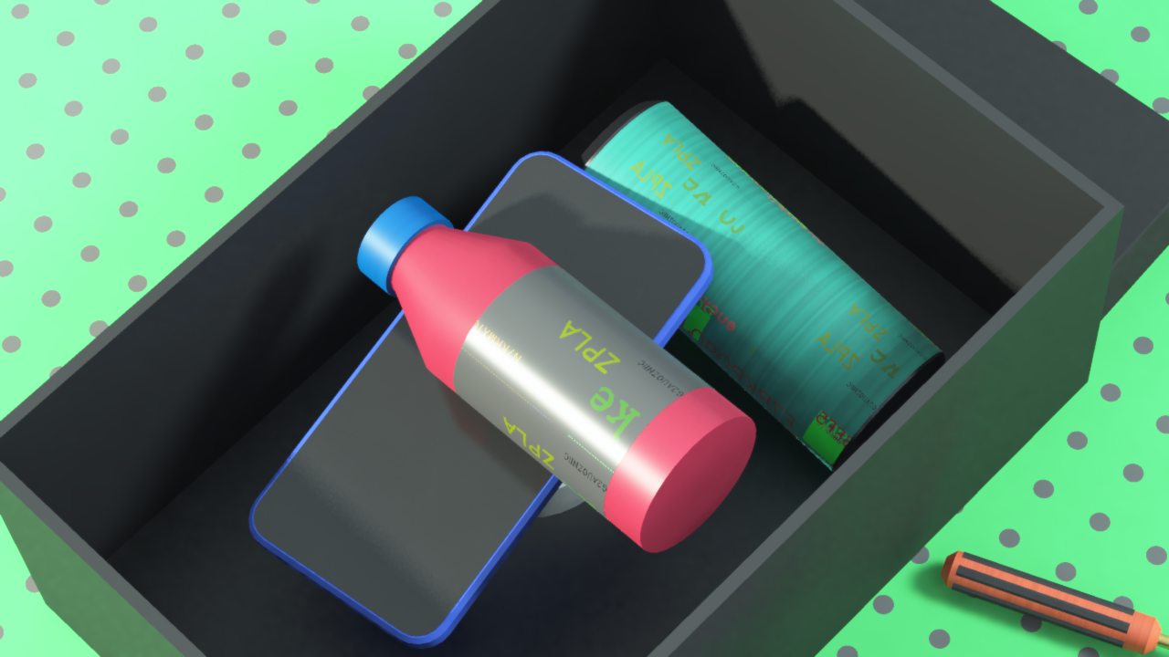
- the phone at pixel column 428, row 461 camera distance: 1002 millimeters
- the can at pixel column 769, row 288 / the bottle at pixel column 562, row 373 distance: 102 millimeters
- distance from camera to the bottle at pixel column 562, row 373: 950 millimeters
